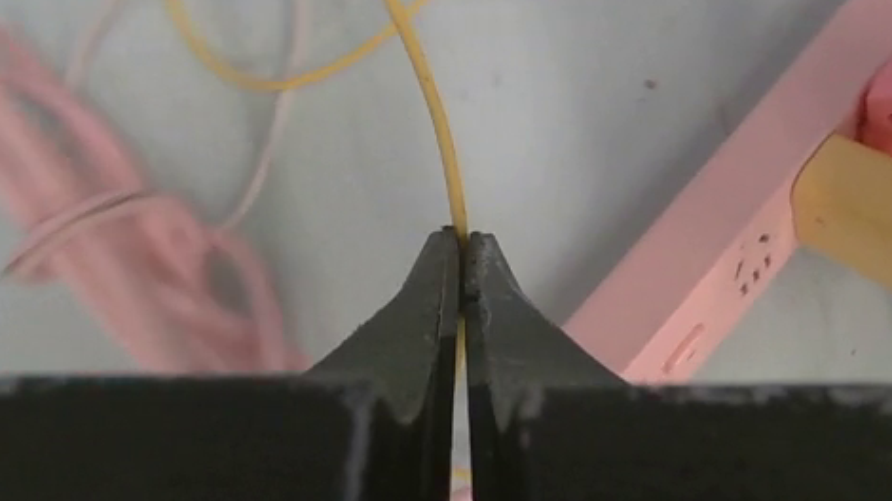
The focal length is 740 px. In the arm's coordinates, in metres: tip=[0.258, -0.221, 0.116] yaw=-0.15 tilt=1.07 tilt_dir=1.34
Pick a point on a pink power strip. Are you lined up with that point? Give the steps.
Pink power strip: at (682, 289)
Spot straight below the gripper: (412, 260)
Error right in the picture ≈ 0.077 m
Error up in the picture ≈ -0.011 m
Picture right, in the arm's axes = (cos(yaw), sin(yaw)) = (cos(-0.15), sin(-0.15)) = (0.989, -0.149)
Picture up, in the arm's axes = (-sin(yaw), cos(yaw)) = (0.149, 0.989)
Move = error right * picture right + error up * picture up = 0.077 * (0.989, -0.149) + (-0.011) * (0.149, 0.989) = (0.075, -0.022) m
Goal = tip + move = (0.258, -0.221) + (0.075, -0.022) = (0.333, -0.243) m
Length of the move = sqrt(0.075^2 + (-0.022)^2) = 0.078 m
Lined up (within 0.02 m)? 0.078 >= 0.02, so no
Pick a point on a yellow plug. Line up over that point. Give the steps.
Yellow plug: at (875, 213)
Spot straight below the gripper: (412, 260)
Error right in the picture ≈ 0.130 m
Error up in the picture ≈ 0.011 m
Picture right, in the arm's axes = (cos(yaw), sin(yaw)) = (cos(-0.15), sin(-0.15)) = (0.989, -0.149)
Picture up, in the arm's axes = (-sin(yaw), cos(yaw)) = (0.149, 0.989)
Move = error right * picture right + error up * picture up = 0.130 * (0.989, -0.149) + 0.011 * (0.149, 0.989) = (0.130, -0.008) m
Goal = tip + move = (0.258, -0.221) + (0.130, -0.008) = (0.388, -0.229) m
Length of the move = sqrt(0.130^2 + (-0.008)^2) = 0.130 m
Lined up before the move (within 0.02 m)? 0.130 >= 0.02, so no
